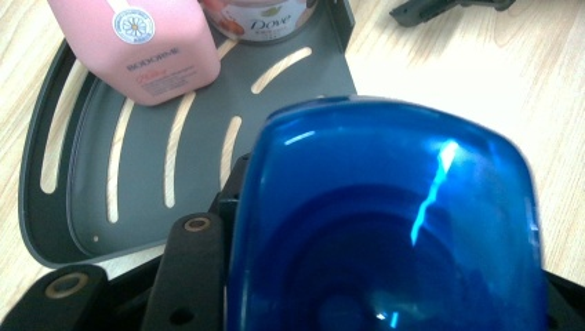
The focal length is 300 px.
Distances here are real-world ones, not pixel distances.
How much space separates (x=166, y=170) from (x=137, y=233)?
4.8cm

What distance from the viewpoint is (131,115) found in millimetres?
219

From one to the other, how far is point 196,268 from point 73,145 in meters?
0.205

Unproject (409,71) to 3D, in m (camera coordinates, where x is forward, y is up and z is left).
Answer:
(0.230, 0.073, -0.090)

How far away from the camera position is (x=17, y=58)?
225mm

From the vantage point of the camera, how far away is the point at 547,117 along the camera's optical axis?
226 mm

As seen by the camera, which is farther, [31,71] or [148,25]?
[31,71]

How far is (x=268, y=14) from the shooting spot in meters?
0.191

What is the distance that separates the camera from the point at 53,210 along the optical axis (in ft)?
0.629

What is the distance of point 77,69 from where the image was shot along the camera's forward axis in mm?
219

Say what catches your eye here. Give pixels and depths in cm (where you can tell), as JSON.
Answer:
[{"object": "blue cap", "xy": [387, 222]}, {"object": "Dove jar", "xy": [264, 18], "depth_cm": 19.5}, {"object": "pink bottle", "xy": [140, 47], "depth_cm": 14.8}]

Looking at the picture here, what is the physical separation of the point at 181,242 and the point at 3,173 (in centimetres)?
23.0

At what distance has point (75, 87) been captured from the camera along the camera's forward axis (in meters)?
0.215

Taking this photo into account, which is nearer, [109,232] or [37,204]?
[37,204]

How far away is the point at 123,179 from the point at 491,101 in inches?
11.00

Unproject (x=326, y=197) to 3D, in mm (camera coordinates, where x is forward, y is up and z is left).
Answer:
(68, -7, -8)

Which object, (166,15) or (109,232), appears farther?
(109,232)

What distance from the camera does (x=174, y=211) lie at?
0.210 meters
